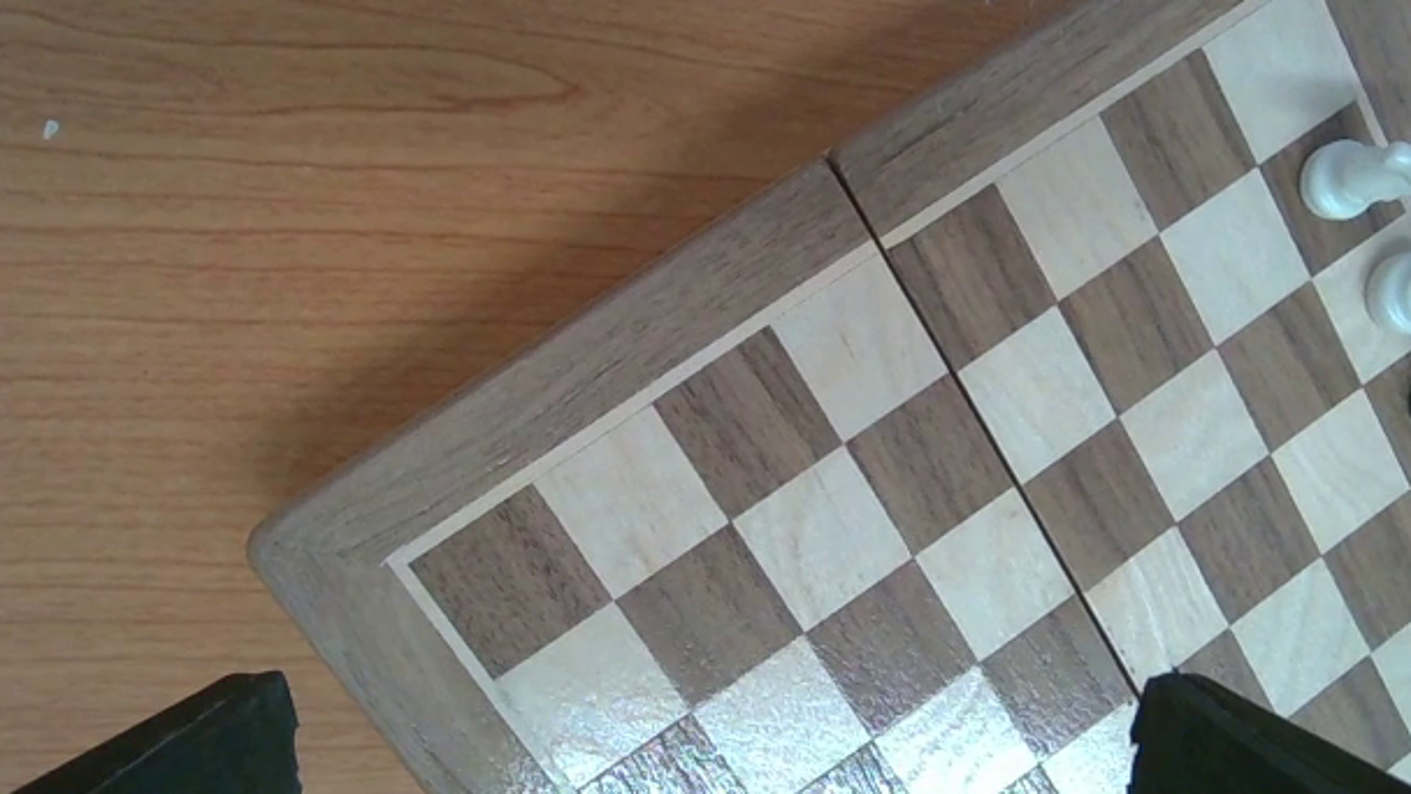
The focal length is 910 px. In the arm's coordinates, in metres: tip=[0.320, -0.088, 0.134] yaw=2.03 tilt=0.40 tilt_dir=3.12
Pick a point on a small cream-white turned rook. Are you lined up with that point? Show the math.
Small cream-white turned rook: pixel (1409, 289)
Where the gripper would land: (626, 533)
Offset right in the picture ~ 0.184 m
Offset up in the picture ~ 0.052 m
Picture right, in the arm's axes = (cos(yaw), sin(yaw)) = (cos(2.03), sin(2.03)) = (-0.443, 0.896)
Picture up, in the arm's axes = (-sin(yaw), cos(yaw)) = (-0.896, -0.443)
Move = offset right * picture right + offset up * picture up = 0.184 * (-0.443, 0.896) + 0.052 * (-0.896, -0.443) = (-0.128, 0.142) m
New position = tip + move = (0.320, -0.088) + (-0.128, 0.142) = (0.192, 0.054) m
Distance to move = sqrt((-0.128)**2 + 0.142**2) = 0.191 m
Lined up (within 0.02 m)? 0.191 >= 0.02, so no
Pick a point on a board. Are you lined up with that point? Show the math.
Board: pixel (760, 609)
Where the gripper would land: (626, 533)
Offset right in the picture ~ 0.028 m
Offset up in the picture ~ -0.017 m
Picture right, in the arm's axes = (cos(yaw), sin(yaw)) = (cos(2.03), sin(2.03)) = (-0.443, 0.896)
Picture up, in the arm's axes = (-sin(yaw), cos(yaw)) = (-0.896, -0.443)
Move = offset right * picture right + offset up * picture up = 0.028 * (-0.443, 0.896) + (-0.017) * (-0.896, -0.443) = (0.003, 0.033) m
New position = tip + move = (0.320, -0.088) + (0.003, 0.033) = (0.323, -0.055) m
Distance to move = sqrt(0.003**2 + 0.033**2) = 0.033 m
Lined up (within 0.02 m)? 0.033 >= 0.02, so no
